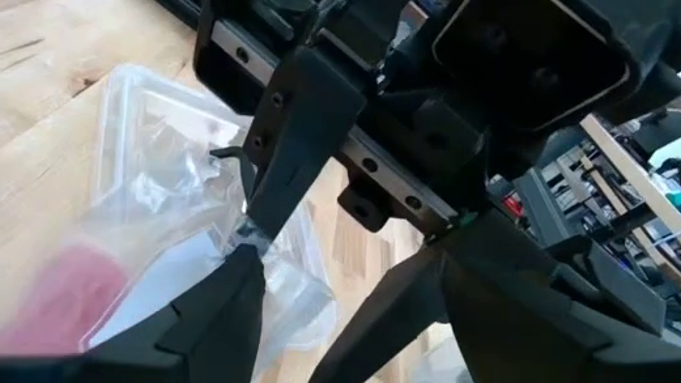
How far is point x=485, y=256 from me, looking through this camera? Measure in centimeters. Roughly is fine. 12 centimeters.
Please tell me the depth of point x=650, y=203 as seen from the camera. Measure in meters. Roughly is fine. 1.31 meters.
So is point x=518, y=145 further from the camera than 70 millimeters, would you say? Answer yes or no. Yes.
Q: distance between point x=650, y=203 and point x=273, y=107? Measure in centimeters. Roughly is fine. 150 centimeters.
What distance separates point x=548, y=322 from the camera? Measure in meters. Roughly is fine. 0.07 meters.
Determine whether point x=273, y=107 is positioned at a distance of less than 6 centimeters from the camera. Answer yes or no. No.
